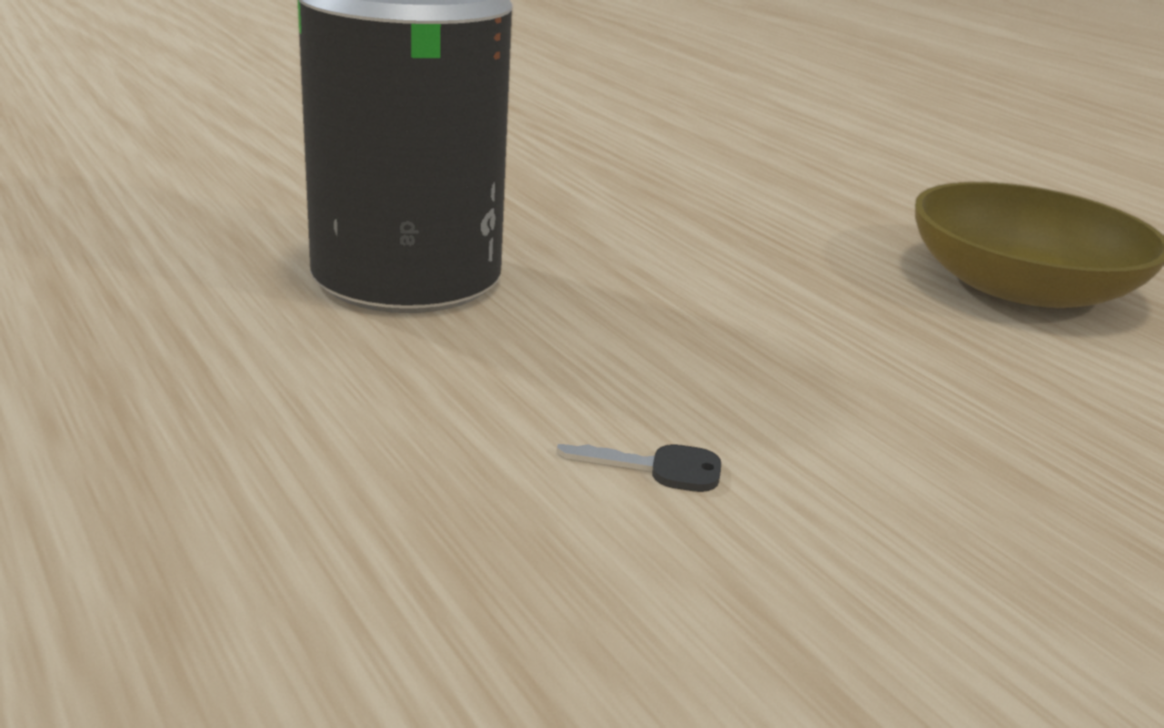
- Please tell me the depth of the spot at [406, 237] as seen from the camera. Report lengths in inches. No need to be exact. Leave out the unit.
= 15
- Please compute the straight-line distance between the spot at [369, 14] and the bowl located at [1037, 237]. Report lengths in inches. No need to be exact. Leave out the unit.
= 12
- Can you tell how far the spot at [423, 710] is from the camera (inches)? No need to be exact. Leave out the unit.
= 9
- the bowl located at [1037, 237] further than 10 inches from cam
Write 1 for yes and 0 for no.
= 1
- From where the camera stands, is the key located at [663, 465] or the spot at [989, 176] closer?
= key located at [663, 465]
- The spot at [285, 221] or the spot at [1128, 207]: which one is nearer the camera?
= spot at [285, 221]
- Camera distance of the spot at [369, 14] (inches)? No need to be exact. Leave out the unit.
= 14
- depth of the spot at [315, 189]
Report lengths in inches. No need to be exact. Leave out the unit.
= 15
